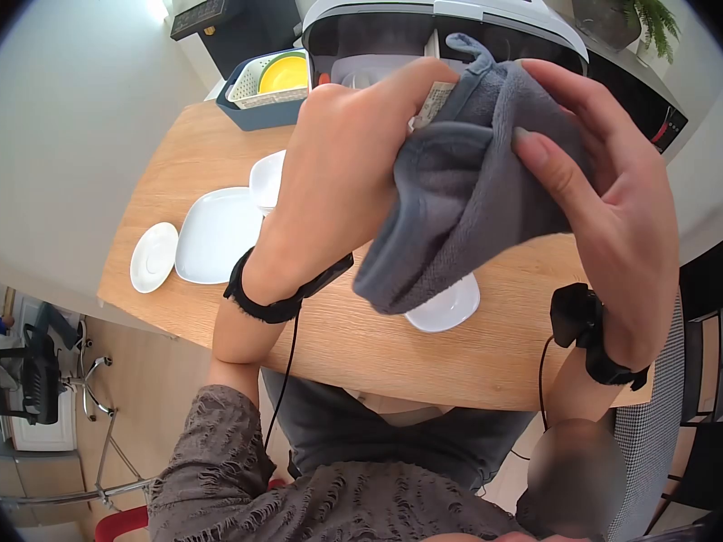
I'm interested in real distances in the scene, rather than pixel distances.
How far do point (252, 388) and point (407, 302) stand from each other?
0.25m

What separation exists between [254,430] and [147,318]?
0.35 meters

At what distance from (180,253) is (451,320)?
440 millimetres

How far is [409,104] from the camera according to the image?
0.321 feet

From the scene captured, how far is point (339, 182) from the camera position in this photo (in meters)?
0.12

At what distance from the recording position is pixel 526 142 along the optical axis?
4.06 inches

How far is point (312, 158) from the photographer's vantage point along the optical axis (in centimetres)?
11.5

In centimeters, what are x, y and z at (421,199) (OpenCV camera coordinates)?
(2.2, -2.6, 10.0)

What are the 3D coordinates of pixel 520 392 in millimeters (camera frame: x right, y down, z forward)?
(216, 163, 304)

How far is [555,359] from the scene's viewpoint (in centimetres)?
29.9

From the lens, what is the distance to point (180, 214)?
47.0 cm

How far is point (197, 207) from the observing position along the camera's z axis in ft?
1.40

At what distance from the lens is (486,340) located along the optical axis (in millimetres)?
335

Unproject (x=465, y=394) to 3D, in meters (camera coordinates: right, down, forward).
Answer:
(0.134, 0.157, 0.313)

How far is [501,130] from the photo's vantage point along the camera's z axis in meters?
0.10
